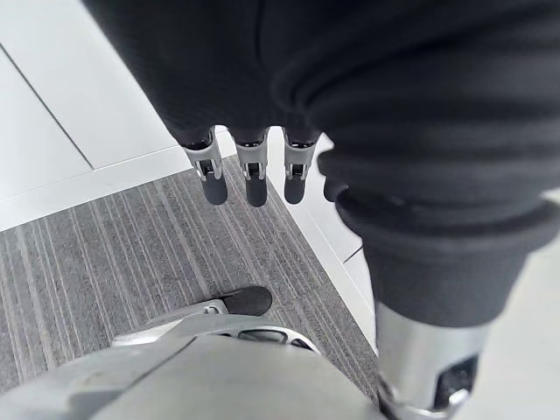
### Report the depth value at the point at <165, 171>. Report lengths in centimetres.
64.9

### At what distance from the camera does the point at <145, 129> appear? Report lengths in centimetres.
52.5

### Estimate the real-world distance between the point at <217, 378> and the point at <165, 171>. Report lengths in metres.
0.640

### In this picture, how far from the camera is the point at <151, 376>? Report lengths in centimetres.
9.9

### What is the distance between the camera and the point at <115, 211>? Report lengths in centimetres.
60.9

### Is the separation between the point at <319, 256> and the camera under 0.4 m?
no

